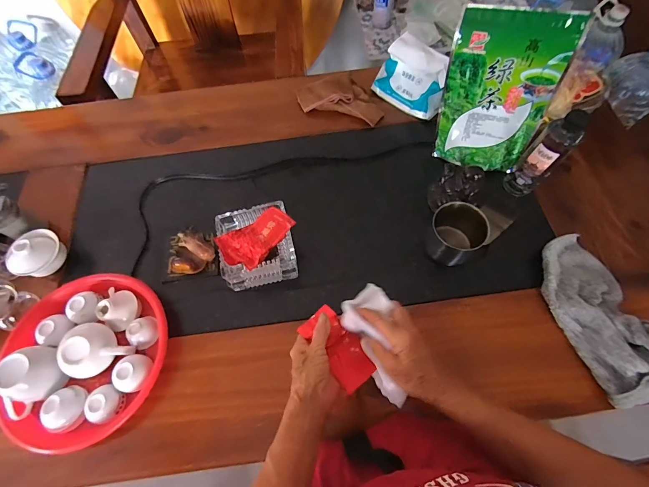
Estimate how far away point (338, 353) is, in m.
0.44
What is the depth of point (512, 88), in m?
0.53
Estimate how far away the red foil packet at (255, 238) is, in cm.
53.4
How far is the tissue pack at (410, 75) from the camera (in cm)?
68.2
